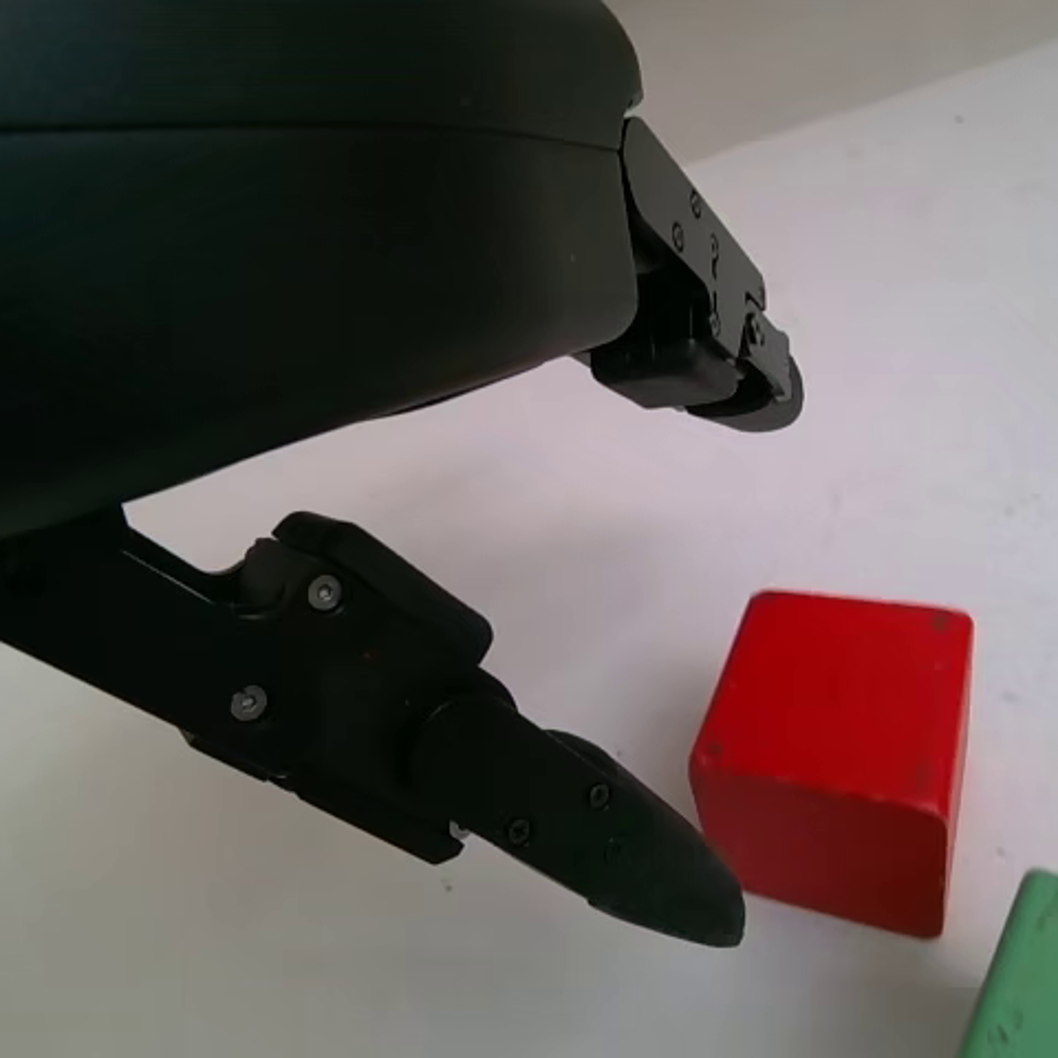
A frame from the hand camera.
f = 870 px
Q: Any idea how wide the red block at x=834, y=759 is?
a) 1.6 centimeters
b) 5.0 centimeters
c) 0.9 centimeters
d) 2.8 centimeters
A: b
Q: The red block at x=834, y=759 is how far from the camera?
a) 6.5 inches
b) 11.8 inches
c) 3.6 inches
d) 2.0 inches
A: a
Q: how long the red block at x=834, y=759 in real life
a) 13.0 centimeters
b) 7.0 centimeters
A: b
